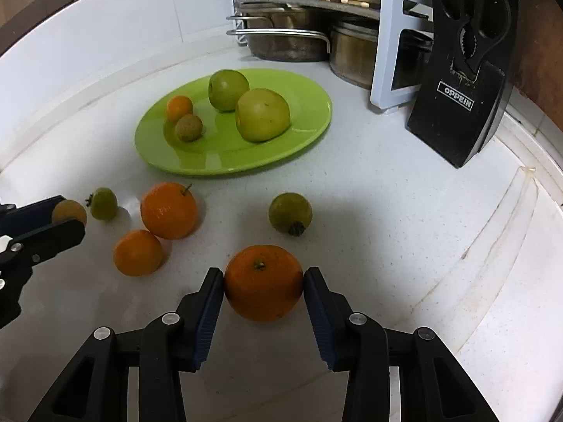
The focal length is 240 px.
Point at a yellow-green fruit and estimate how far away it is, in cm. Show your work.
Pixel: (291, 210)
Edges: (269, 207), (311, 219)
Size in the image = sqrt((311 - 269)**2 + (219 - 207)**2) = 44 px
Real size ~ 2.9 cm
Distance = focal length * real size / size in the image = 240 * 2.9 / 44 = 15.8 cm
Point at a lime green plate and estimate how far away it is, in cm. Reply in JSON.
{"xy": [222, 151], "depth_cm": 21.8}
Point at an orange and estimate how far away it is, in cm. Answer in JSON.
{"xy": [263, 284], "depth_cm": 10.7}
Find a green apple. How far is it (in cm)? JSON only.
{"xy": [263, 114], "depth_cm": 18.9}
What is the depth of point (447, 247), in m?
0.143
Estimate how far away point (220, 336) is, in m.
0.126
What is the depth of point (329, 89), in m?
0.297
